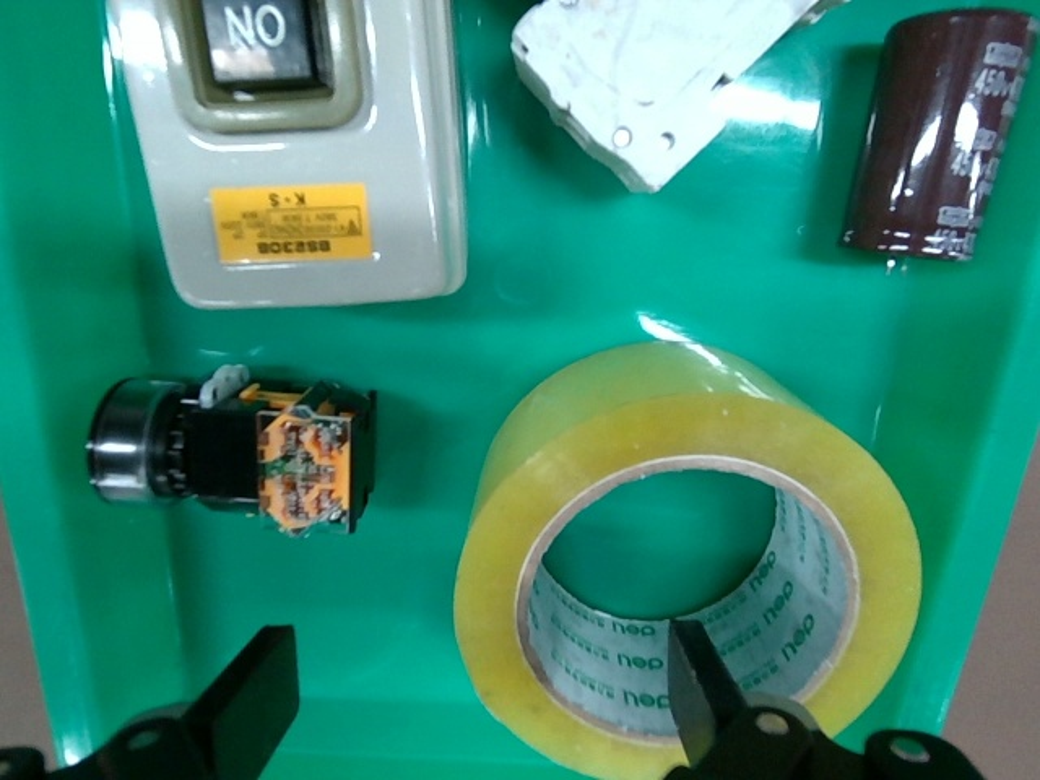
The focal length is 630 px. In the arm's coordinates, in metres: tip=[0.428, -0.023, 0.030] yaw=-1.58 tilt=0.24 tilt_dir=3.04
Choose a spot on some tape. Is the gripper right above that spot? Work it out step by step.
Tape: at (814, 629)
Going straight down, the gripper lands at: (485, 635)
Error right in the image: about 0.085 m
Error up in the image: about 0.001 m
Image right, in the arm's axes = (cos(yaw), sin(yaw)) = (cos(-1.58), sin(-1.58)) = (-0.009, -1.000)
Image up, in the arm's axes = (-sin(yaw), cos(yaw)) = (1.000, -0.009)
Move = error right * image right + error up * image up = 0.085 * (-0.009, -1.000) + 0.001 * (1.000, -0.009) = (0.000, -0.085) m
New position = tip + move = (0.428, -0.023) + (0.000, -0.085) = (0.428, -0.108) m
Distance to move = sqrt(0.000^2 + (-0.085)^2) = 0.085 m
Lined up (within 0.02 m)? 0.085 >= 0.02, so no
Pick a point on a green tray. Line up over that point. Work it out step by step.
Green tray: at (915, 356)
Going straight down, the gripper lands at: (485, 635)
Error right in the image: about 0.119 m
Error up in the image: about 0.064 m
Image right, in the arm's axes = (cos(yaw), sin(yaw)) = (cos(-1.58), sin(-1.58)) = (-0.009, -1.000)
Image up, in the arm's axes = (-sin(yaw), cos(yaw)) = (1.000, -0.009)
Move = error right * image right + error up * image up = 0.119 * (-0.009, -1.000) + 0.064 * (1.000, -0.009) = (0.063, -0.120) m
New position = tip + move = (0.428, -0.023) + (0.063, -0.120) = (0.491, -0.143) m
Distance to move = sqrt(0.063^2 + (-0.120)^2) = 0.136 m
Lined up before the move (within 0.02 m)? 0.136 >= 0.02, so no
